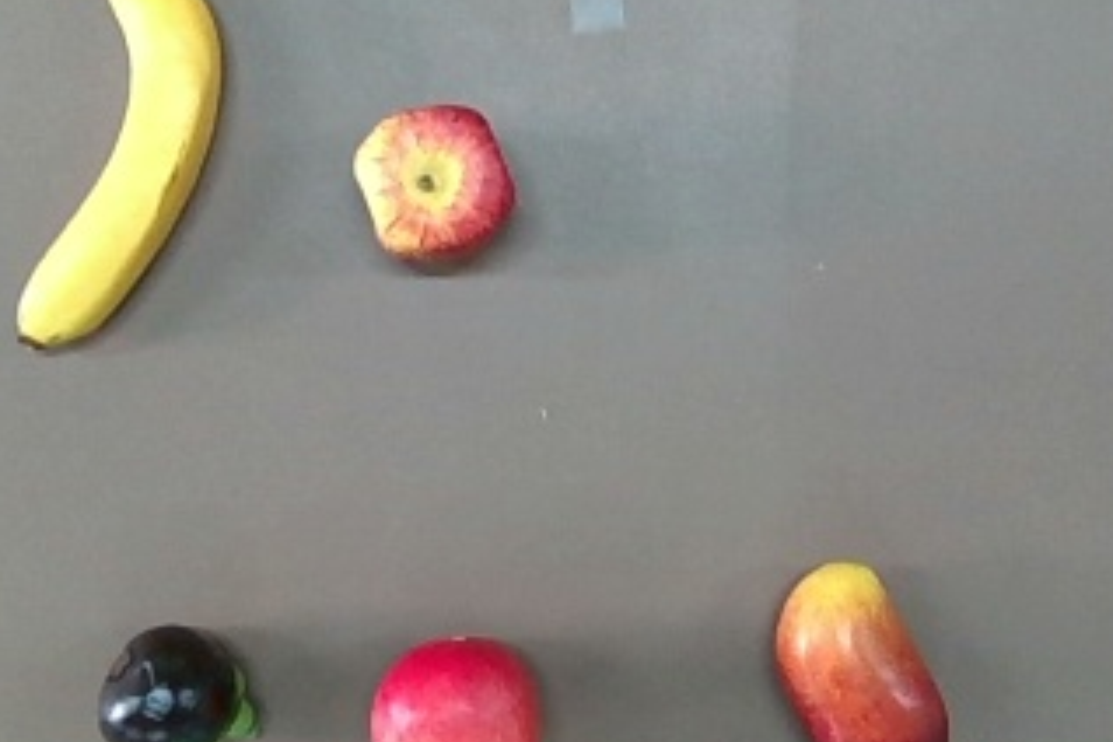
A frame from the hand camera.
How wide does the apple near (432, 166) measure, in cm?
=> 6.0
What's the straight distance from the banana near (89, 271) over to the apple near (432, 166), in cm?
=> 16.3
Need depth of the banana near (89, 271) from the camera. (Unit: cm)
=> 59.6
